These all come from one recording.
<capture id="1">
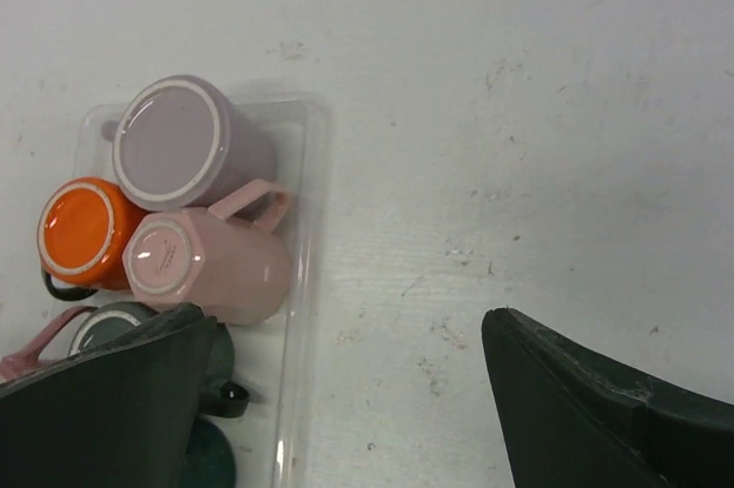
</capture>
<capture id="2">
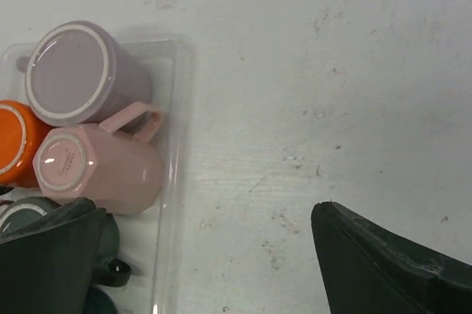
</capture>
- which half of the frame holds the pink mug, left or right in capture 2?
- Left.
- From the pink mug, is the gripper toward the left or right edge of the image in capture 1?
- Right.
